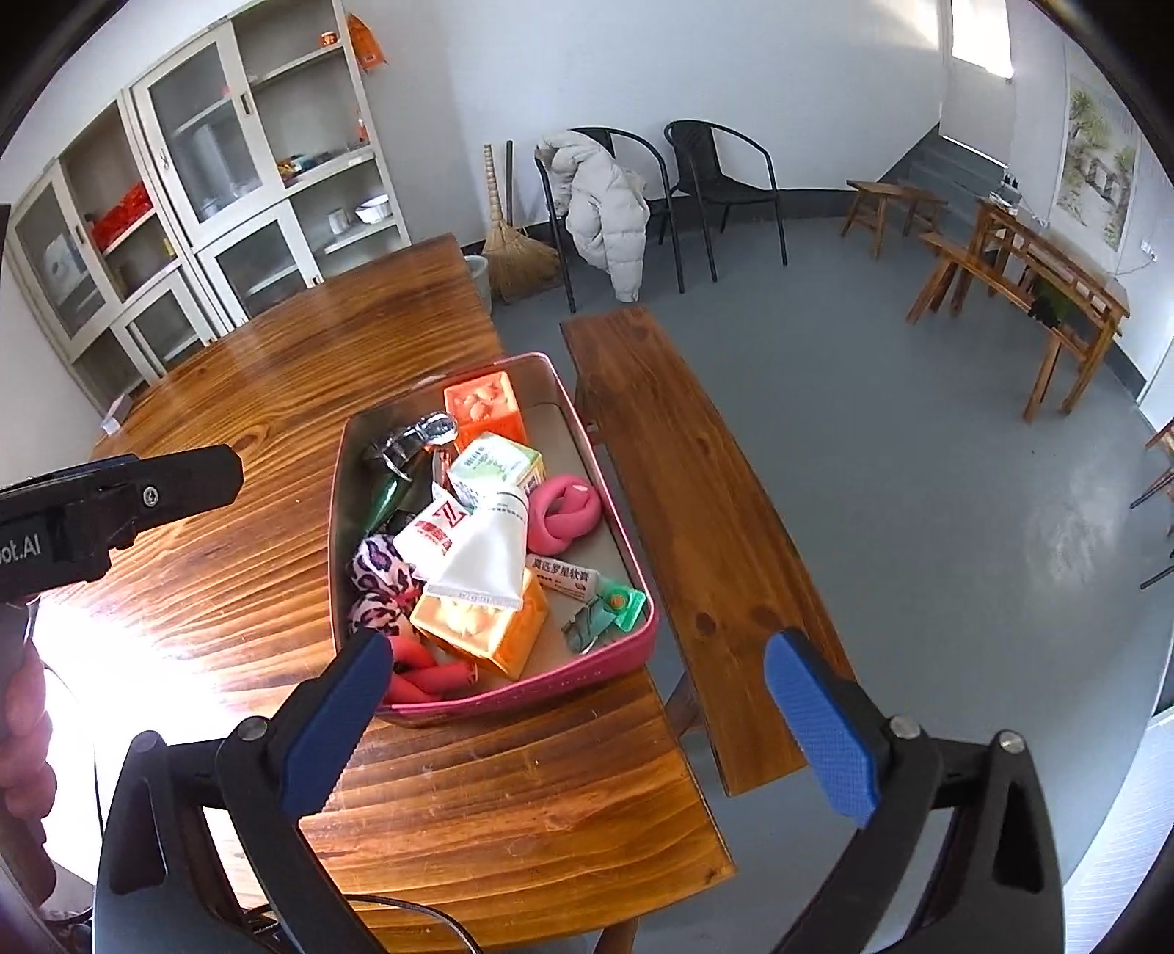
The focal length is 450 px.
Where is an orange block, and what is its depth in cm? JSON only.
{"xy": [483, 405], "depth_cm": 32.6}
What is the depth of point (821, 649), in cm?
52.0
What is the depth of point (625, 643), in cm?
20.9
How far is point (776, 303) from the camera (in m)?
1.748
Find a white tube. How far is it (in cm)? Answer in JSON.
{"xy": [483, 568], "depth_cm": 21.2}
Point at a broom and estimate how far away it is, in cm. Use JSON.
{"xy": [523, 266], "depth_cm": 185.0}
